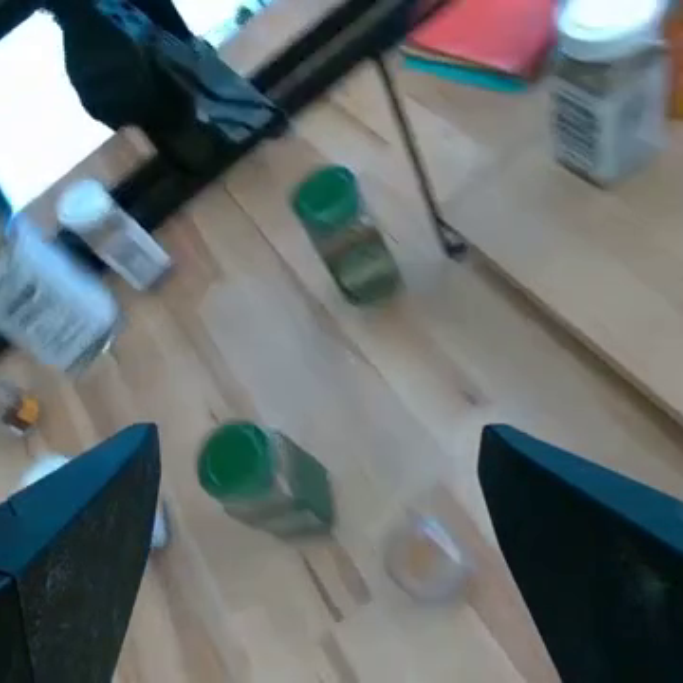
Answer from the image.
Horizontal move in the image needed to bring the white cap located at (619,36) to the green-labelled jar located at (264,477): left.
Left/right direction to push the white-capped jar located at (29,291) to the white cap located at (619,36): right.
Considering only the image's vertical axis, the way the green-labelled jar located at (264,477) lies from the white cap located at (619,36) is down.
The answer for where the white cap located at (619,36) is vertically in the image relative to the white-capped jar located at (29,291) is up.
